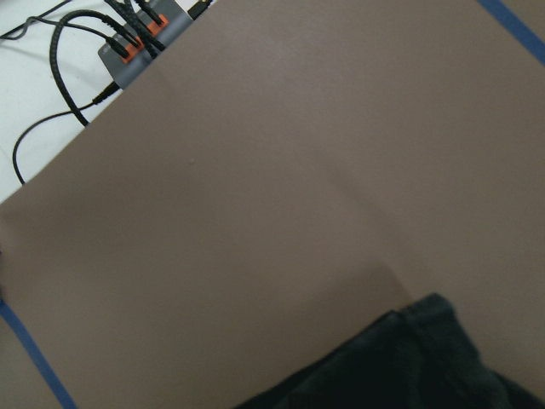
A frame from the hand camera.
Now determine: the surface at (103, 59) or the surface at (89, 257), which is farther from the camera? The surface at (103, 59)
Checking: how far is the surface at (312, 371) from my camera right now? 10.0 inches
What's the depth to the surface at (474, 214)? 9.8 inches
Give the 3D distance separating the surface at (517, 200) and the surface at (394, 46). 5.0 inches
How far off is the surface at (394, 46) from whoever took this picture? 10.4 inches
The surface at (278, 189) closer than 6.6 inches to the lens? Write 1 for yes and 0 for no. 0
